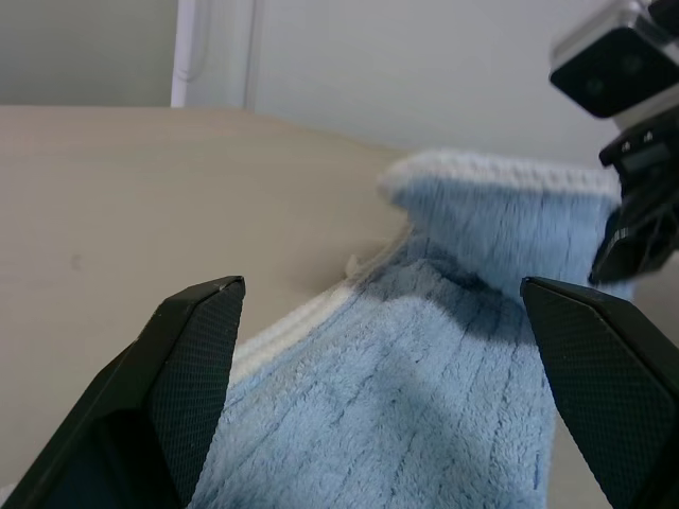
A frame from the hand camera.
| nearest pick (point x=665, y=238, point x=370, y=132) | point x=665, y=238 |
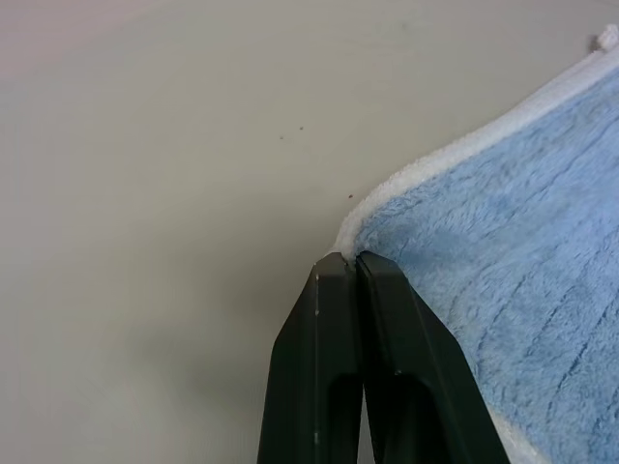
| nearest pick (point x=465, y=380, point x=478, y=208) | point x=465, y=380 |
